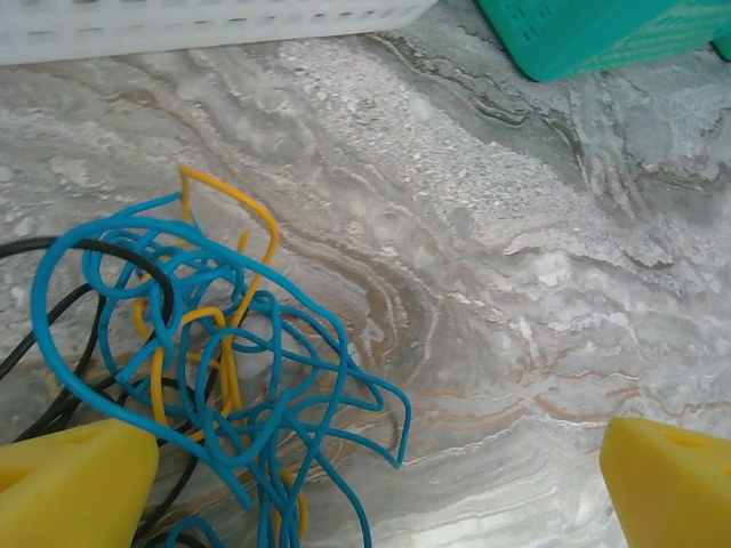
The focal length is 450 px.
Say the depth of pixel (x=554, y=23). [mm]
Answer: Around 208mm
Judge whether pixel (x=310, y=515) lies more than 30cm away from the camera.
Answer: No
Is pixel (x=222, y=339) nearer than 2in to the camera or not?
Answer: No
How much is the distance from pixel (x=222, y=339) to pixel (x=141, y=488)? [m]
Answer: Around 0.044m
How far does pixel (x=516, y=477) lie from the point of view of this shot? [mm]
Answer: Around 156mm
